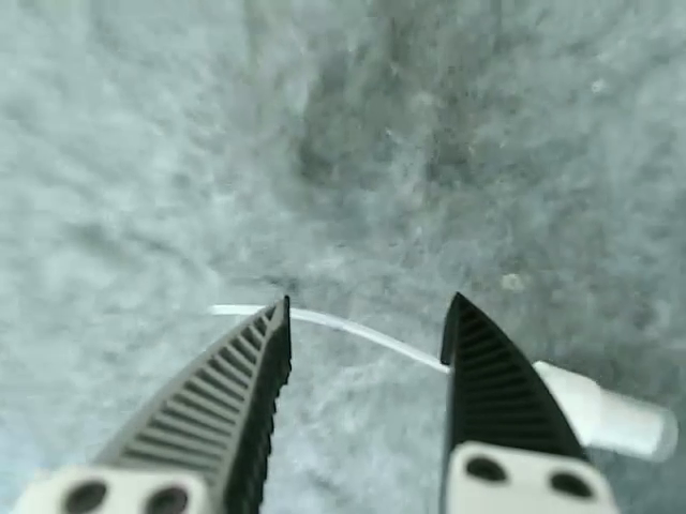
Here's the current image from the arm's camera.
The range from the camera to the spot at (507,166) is 0.146 m.
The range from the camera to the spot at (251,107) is 0.154 m.
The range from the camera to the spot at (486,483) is 0.072 m.
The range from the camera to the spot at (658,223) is 0.143 m.
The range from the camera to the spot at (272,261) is 0.165 m.
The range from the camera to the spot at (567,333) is 0.155 m.
